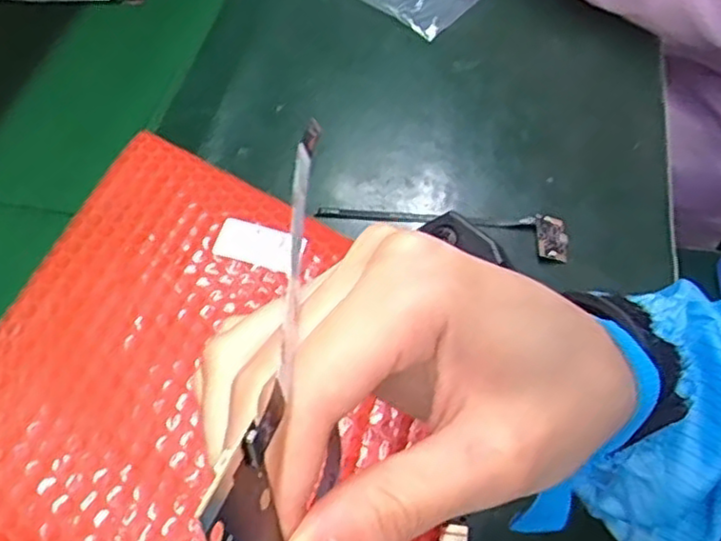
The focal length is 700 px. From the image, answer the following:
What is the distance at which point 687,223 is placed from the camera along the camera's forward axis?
782mm

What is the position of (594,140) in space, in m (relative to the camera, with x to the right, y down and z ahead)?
(0.179, -0.099, 0.526)

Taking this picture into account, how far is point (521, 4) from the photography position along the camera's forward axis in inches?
24.45

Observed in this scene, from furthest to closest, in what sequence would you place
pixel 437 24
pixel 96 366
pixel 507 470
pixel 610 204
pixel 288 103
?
pixel 437 24 > pixel 288 103 > pixel 610 204 > pixel 96 366 > pixel 507 470

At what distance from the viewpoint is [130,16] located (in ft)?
2.08

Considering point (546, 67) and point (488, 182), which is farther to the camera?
point (546, 67)

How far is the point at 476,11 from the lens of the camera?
2.034 ft

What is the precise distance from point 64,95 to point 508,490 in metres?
0.55

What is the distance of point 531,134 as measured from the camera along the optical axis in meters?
0.55

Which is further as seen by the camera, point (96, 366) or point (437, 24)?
point (437, 24)

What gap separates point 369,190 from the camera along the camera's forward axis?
1.698 feet

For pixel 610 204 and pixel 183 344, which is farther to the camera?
pixel 610 204

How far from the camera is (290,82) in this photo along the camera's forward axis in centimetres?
56.8

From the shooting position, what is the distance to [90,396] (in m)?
0.35

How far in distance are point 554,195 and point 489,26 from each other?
18.7cm

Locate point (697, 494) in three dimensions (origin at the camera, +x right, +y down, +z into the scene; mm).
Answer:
(130, 86, 264)

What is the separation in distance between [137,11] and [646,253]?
1.593 feet

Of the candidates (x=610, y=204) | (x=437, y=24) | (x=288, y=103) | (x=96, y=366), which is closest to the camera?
(x=96, y=366)

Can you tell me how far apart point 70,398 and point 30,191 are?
0.24 meters

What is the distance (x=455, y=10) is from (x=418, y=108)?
12.0 cm

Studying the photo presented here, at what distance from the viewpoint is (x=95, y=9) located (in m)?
0.65

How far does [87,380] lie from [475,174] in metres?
0.31

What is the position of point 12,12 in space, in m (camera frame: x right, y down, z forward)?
(-0.333, -0.247, 0.678)
